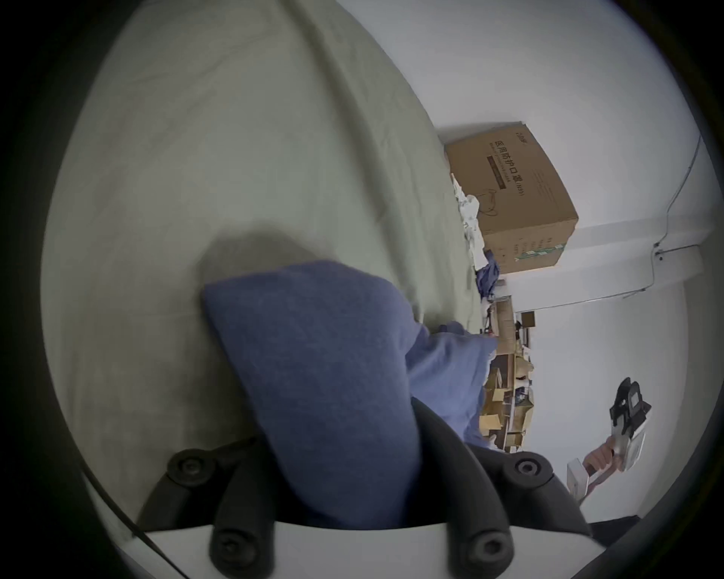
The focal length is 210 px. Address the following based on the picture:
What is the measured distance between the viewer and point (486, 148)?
77.9 cm

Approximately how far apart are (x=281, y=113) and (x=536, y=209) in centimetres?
92.1

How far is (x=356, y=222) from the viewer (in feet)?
0.43

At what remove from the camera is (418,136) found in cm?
36.9

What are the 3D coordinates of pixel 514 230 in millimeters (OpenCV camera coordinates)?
(581, -229, 665)

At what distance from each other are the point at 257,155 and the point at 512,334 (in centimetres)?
200.0

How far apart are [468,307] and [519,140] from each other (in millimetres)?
953

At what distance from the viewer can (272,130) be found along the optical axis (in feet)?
0.27

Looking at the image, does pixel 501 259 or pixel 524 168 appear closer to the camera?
pixel 524 168

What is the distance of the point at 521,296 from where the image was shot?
90.55 inches

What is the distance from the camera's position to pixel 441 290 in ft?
0.87

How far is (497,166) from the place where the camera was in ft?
2.41

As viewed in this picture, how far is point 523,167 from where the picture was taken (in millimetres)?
659

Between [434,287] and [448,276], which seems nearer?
[434,287]

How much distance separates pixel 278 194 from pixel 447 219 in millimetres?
387

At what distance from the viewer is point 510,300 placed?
1.59 m

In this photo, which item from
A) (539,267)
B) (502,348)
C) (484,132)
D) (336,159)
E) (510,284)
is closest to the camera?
(336,159)

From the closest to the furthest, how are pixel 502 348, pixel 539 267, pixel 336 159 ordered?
pixel 336 159, pixel 539 267, pixel 502 348

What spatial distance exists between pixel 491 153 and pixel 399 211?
1000mm

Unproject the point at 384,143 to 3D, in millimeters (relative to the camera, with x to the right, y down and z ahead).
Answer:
(23, -156, 191)

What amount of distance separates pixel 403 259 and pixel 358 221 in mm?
61

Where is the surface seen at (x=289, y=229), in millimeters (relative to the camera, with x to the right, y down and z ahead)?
(-32, -27, 87)
